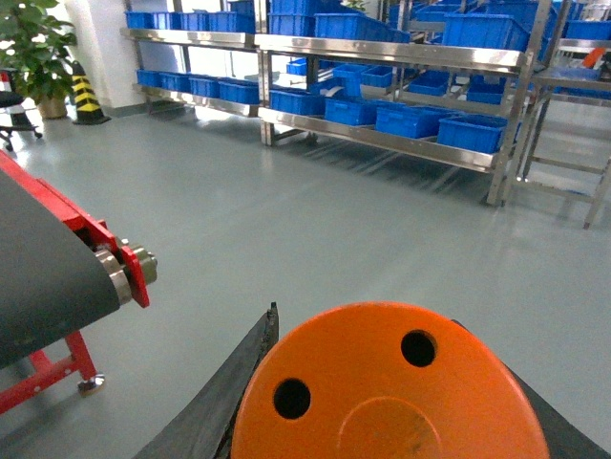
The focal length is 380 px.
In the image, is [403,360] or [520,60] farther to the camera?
[520,60]

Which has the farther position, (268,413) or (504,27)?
(504,27)

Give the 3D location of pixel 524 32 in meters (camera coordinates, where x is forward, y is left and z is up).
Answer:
(2.129, -1.186, 1.149)

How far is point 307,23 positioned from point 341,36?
1.022 feet

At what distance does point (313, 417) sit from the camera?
2.71 inches

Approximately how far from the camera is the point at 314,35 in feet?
8.780

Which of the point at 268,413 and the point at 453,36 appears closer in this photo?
the point at 268,413

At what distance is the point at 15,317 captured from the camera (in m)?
0.438

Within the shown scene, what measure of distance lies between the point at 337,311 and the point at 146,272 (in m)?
0.539

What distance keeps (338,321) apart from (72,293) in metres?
0.516

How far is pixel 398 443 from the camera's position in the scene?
0.217 ft

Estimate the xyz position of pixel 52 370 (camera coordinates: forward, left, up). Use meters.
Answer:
(1.163, 0.791, -0.401)

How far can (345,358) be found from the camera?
6.9 centimetres

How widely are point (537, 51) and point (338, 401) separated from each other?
97.84 inches

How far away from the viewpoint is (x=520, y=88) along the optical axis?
2.100 metres

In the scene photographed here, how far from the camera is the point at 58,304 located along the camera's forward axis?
470 mm

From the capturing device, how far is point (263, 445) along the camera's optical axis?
0.067 meters

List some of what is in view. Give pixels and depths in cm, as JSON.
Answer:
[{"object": "round orange cap", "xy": [391, 392], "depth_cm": 6.8}]
